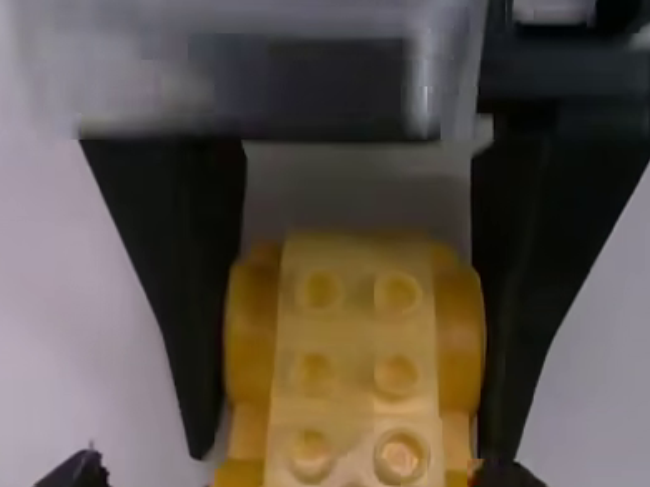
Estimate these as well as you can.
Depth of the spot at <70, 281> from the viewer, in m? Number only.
0.175
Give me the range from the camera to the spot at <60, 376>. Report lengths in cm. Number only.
16.3
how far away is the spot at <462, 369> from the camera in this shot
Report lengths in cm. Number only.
12.9
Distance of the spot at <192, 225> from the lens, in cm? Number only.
11.9
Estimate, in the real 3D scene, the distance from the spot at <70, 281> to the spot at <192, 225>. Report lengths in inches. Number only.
2.9
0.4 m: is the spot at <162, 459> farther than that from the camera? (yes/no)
no
